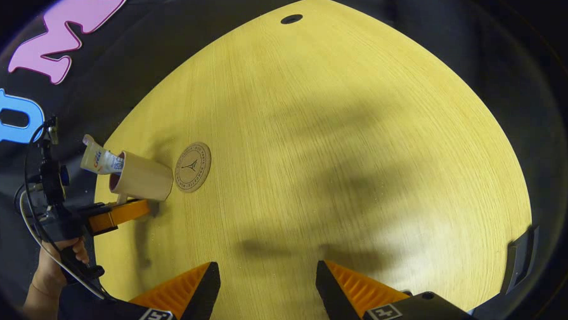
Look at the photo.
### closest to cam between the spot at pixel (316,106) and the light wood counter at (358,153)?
light wood counter at (358,153)

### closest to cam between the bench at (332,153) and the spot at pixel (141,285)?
bench at (332,153)

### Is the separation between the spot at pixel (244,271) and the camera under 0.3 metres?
yes

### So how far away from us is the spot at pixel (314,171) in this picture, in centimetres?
21.9

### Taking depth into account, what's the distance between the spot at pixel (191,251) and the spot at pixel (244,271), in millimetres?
100

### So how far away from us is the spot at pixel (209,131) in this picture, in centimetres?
32.3

